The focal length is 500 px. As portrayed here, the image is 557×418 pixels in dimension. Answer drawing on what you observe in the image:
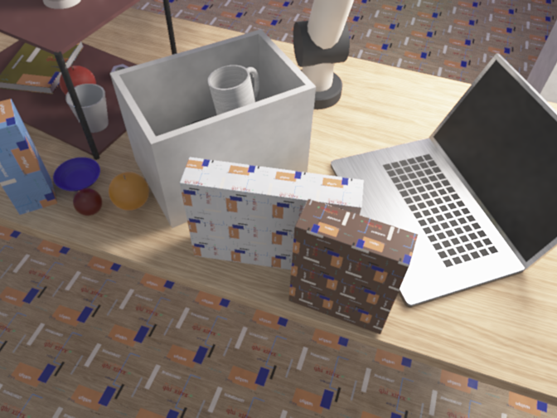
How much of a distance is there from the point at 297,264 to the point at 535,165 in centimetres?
47.6

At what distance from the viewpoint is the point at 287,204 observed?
75.2 centimetres

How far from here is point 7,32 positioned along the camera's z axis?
893mm

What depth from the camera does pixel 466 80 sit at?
2515 mm

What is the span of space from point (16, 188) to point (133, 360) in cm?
85.1

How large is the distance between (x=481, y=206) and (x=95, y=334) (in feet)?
4.14

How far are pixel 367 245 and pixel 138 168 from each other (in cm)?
56.6

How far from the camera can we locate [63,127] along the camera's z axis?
1100 mm

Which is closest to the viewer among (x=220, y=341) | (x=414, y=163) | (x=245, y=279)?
(x=245, y=279)

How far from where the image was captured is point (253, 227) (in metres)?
0.81

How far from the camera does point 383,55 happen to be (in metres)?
2.63

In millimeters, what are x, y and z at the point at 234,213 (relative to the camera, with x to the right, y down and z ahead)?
(-70, 7, 791)

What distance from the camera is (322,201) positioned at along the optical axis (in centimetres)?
73.6

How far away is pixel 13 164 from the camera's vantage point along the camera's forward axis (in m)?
0.87

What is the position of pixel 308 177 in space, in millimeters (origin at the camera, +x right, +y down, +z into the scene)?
(46, -49, 766)

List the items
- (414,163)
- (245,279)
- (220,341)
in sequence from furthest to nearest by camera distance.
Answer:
(220,341) > (414,163) > (245,279)

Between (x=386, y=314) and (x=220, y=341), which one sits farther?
(x=220, y=341)

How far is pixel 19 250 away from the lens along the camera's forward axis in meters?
1.84

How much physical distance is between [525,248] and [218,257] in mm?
552

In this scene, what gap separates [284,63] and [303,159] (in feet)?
0.63

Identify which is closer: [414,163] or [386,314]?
[386,314]

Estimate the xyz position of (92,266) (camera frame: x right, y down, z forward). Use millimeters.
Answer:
(-663, 206, 1798)

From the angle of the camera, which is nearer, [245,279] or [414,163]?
[245,279]
